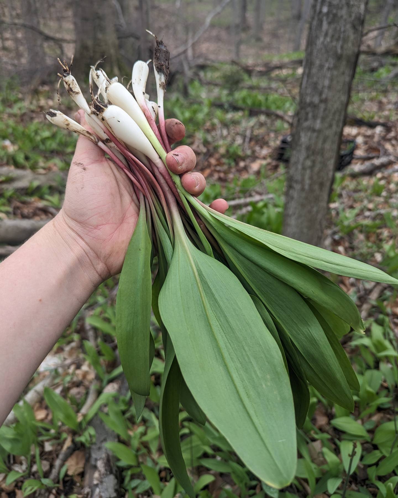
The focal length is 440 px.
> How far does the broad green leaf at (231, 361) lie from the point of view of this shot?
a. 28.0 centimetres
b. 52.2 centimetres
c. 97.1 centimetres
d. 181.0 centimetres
a. 28.0 centimetres
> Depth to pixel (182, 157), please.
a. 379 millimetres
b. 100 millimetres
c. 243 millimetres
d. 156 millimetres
a. 379 millimetres
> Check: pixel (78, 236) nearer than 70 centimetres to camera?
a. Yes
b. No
a. Yes
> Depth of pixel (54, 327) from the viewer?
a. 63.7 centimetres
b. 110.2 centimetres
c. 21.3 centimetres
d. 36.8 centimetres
d. 36.8 centimetres
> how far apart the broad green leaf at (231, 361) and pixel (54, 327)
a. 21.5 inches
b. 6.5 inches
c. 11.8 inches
b. 6.5 inches
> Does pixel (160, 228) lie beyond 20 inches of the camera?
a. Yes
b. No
b. No
